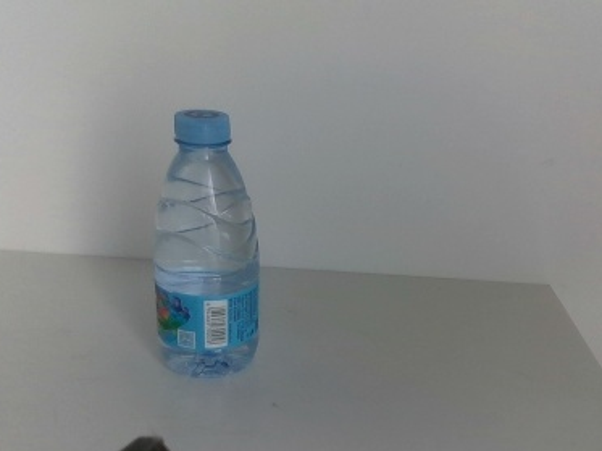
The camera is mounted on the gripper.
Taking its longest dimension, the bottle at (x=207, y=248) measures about 7 inches.
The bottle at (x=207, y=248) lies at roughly 18 inches from the camera.
